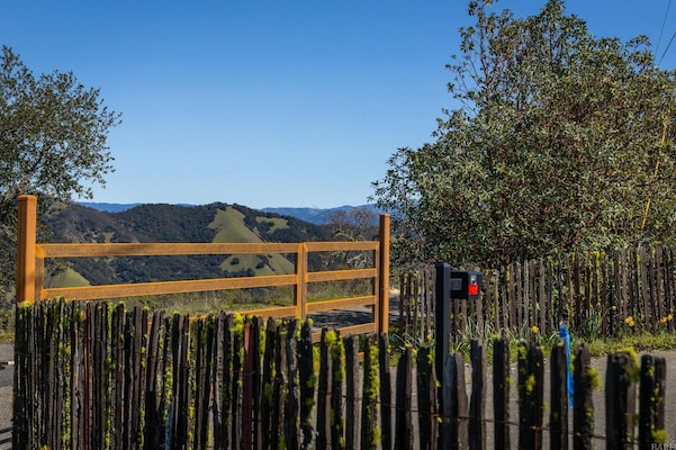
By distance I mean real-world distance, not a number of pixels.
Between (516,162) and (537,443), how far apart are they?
11.1 m

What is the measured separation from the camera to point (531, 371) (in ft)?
10.0

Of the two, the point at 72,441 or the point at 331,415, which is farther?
the point at 72,441

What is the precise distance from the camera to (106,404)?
5099 millimetres

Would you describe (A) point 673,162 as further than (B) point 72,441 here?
Yes

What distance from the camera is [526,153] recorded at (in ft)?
42.3

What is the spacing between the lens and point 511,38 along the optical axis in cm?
1658

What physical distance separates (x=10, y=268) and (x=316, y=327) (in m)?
11.8

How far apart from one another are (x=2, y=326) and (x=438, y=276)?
19506mm

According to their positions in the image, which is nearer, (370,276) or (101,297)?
(101,297)

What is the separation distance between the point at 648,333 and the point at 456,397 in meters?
9.17

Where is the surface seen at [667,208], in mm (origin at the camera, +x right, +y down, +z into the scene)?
(6764, -334, 14073)

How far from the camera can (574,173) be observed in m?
12.5

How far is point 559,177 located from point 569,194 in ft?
1.70

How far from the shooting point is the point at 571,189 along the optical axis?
12.5m

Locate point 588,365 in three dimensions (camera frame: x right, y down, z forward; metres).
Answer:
(1.07, 0.60, 2.93)

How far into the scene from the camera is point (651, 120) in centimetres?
1505

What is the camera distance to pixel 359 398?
369 cm

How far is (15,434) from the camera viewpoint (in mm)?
5912

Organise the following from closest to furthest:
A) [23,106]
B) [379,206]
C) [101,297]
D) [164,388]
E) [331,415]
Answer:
[331,415]
[164,388]
[101,297]
[379,206]
[23,106]

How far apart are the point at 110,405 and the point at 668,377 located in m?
6.09

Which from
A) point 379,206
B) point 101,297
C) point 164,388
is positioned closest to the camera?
point 164,388

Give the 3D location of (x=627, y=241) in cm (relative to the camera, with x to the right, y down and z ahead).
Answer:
(559, 32, 1325)
